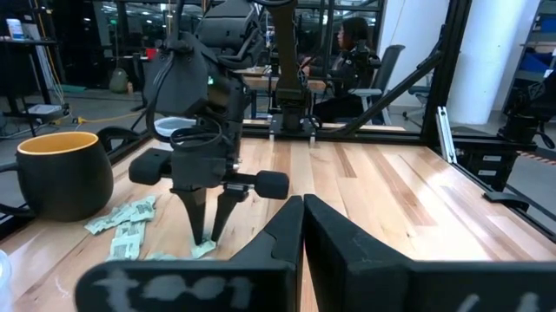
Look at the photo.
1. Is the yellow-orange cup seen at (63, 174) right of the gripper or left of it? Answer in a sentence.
Compared with the jaws, the yellow-orange cup seen at (63, 174) is off to the left.
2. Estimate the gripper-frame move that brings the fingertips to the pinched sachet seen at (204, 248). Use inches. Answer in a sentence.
In the end effector's own frame, reaching the pinched sachet seen at (204, 248) takes a move of 4.1 in left, 6.7 in down and 7.6 in forward.
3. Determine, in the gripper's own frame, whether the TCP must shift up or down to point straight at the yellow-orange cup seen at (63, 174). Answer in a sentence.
In the tool frame, the vertical direction toward the yellow-orange cup seen at (63, 174) is down.
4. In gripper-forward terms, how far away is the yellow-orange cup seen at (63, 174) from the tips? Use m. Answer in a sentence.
The along-axis distance from the fingertips to the yellow-orange cup seen at (63, 174) works out to 0.226 m.
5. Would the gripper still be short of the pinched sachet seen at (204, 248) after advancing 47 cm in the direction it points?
No.
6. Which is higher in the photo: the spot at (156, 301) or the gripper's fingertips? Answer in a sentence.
In the photo, the gripper's fingertips appear higher than the spot at (156, 301).
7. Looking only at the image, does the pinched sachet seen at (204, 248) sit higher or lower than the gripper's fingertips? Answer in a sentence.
In the image, the pinched sachet seen at (204, 248) appears lower than the gripper's fingertips.
